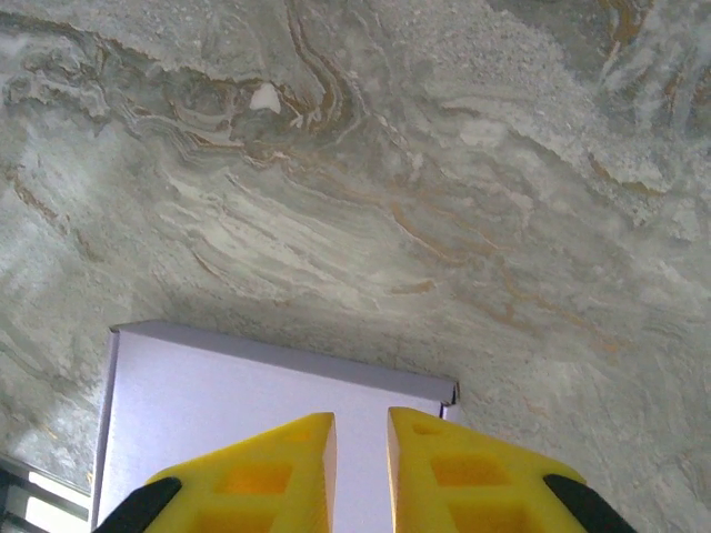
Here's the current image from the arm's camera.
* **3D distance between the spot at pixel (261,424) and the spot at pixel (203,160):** 170 mm
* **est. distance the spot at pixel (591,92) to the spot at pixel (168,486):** 246 mm
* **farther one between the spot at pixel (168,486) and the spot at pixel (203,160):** the spot at pixel (203,160)
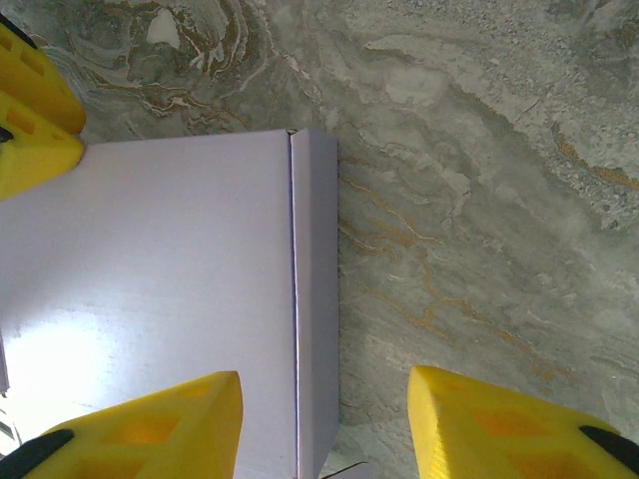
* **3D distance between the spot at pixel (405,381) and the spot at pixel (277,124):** 134 mm
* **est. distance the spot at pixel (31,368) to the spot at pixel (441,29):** 265 mm
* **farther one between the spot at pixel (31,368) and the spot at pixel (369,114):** the spot at pixel (31,368)
